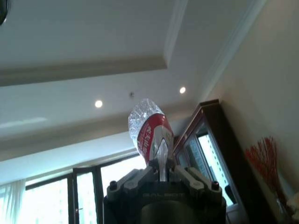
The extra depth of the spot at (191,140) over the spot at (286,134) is 4.1 ft.
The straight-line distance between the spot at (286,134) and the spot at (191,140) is 5.0 ft.
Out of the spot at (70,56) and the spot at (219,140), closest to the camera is the spot at (70,56).
